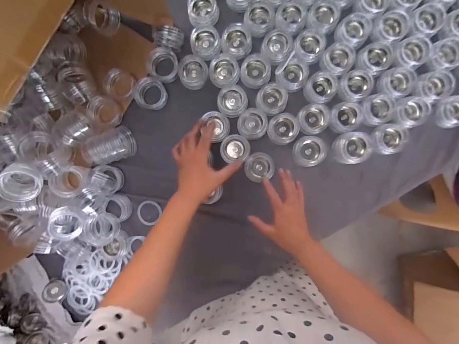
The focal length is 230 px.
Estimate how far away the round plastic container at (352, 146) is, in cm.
47.4
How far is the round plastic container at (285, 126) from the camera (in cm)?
49.3
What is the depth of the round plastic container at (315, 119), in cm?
48.5
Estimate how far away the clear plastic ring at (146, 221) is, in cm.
53.3
